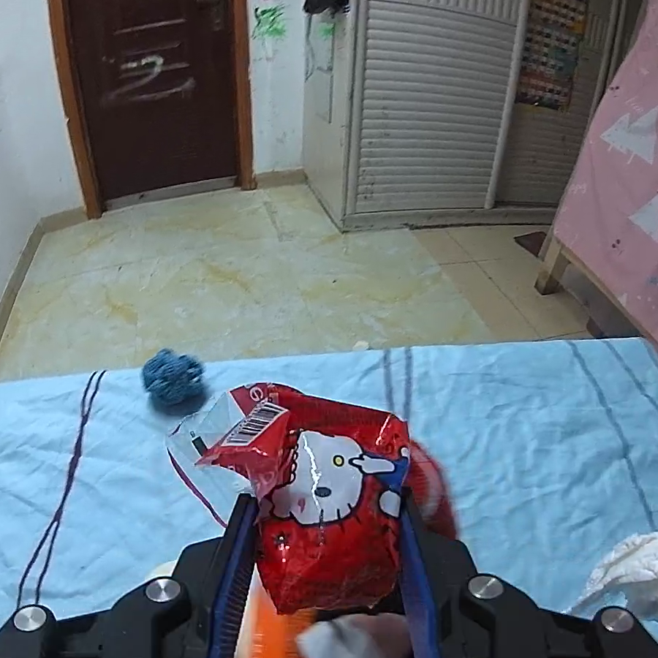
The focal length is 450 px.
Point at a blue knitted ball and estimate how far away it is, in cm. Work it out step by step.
Pixel: (172, 379)
Edges: (170, 349), (175, 405)
Apparent size = √((175 − 170)² + (405 − 349)²) = 56 px
Physical size ≈ 3.5 cm
Distance from the camera = focal length × physical size ÷ apparent size = 450 × 3.5 ÷ 56 = 28.1 cm
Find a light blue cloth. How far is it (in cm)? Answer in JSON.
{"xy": [569, 449], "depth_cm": 26.6}
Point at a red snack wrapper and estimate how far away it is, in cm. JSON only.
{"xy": [326, 469], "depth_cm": 10.8}
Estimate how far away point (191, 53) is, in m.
1.599
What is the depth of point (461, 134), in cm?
164.3
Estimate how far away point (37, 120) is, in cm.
152.9
